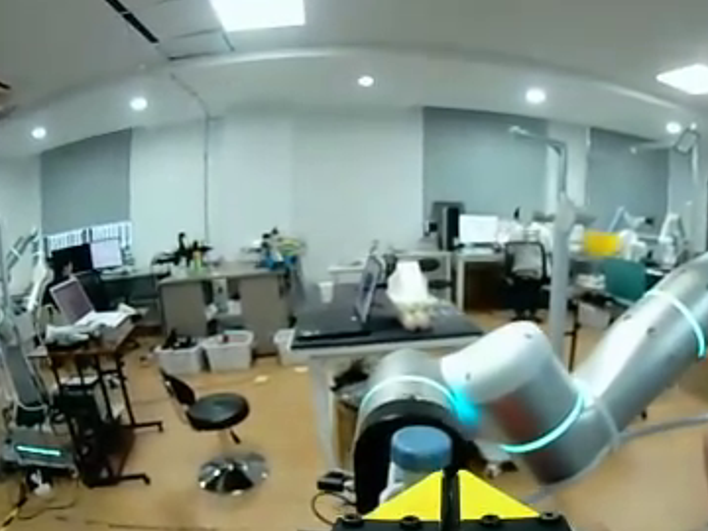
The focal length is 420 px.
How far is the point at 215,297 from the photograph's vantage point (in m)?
3.756

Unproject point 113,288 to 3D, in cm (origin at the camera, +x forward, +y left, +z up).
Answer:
(455.0, 301.0, -17.1)

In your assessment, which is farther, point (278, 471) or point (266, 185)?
point (266, 185)

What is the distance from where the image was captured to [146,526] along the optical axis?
1416 mm

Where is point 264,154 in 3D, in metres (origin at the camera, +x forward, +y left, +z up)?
(4.655, 1.065, 1.282)

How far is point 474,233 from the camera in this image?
4962mm

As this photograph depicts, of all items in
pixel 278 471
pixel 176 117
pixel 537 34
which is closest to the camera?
pixel 278 471

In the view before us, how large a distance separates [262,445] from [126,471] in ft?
2.675

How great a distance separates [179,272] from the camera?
12.261ft

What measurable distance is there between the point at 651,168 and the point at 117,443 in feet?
23.759

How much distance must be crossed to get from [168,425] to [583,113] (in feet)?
17.488

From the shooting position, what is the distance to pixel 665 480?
4.457ft

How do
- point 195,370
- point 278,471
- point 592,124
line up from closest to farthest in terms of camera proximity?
point 278,471
point 195,370
point 592,124

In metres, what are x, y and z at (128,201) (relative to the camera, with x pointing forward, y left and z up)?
(4.753, 2.909, 0.876)

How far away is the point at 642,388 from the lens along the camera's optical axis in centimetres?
33.8

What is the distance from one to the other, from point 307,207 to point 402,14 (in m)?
2.576

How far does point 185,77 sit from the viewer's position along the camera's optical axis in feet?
10.808

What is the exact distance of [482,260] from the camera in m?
4.611

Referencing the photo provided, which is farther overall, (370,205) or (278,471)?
(370,205)

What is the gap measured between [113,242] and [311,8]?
3.731 m

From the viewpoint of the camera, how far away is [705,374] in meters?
2.403

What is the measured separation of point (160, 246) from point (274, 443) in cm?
354.2

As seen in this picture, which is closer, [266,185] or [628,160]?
[266,185]
